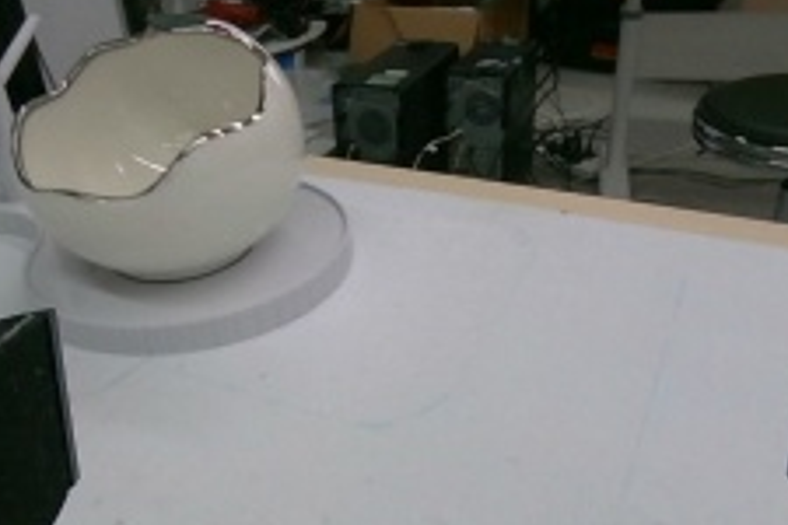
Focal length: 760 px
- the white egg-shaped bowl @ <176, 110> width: 0.125 m
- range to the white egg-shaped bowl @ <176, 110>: 0.397 m
